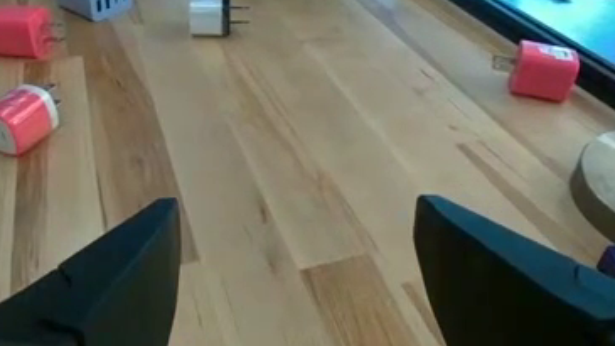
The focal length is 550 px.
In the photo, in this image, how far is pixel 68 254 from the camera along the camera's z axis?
10.43 inches

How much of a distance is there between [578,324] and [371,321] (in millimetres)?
193

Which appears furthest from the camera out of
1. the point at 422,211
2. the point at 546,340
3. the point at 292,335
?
the point at 292,335

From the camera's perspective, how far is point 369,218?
1.000 ft

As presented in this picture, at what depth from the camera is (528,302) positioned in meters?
0.075

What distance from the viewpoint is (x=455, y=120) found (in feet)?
1.269

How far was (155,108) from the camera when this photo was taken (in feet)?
1.204

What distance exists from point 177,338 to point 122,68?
0.794 ft

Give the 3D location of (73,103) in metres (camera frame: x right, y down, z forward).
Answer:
(-0.162, -0.047, 0.364)

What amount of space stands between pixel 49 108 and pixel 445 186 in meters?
0.243

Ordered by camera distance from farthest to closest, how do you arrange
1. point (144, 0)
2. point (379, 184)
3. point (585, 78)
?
point (144, 0), point (585, 78), point (379, 184)

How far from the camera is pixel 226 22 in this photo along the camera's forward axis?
0.455 m

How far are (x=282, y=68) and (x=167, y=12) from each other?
141mm

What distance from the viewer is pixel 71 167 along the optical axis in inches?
12.32

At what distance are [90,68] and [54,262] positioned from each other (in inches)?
7.59

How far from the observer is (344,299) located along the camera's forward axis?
26.2 cm

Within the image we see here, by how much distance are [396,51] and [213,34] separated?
0.157m

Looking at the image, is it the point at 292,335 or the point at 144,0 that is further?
the point at 144,0

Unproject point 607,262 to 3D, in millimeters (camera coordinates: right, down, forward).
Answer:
(145, 43, 285)

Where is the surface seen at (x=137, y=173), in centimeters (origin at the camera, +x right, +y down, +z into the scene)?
(-10.0, 0.0, 31.5)

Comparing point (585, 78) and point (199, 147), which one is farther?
point (585, 78)

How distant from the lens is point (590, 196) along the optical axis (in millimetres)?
317

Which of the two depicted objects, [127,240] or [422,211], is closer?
[127,240]
